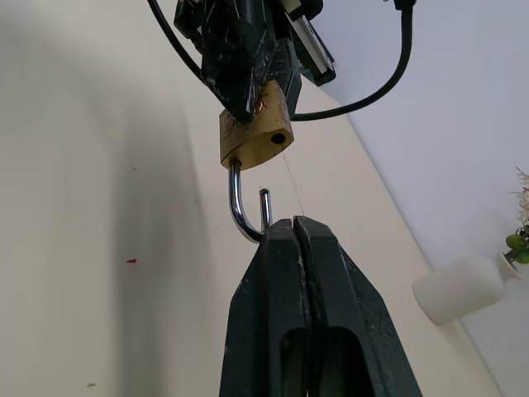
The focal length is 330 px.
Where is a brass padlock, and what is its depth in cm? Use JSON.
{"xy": [252, 142], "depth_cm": 12.4}
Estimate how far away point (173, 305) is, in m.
0.221
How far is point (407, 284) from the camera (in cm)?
51.8
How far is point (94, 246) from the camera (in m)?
0.208
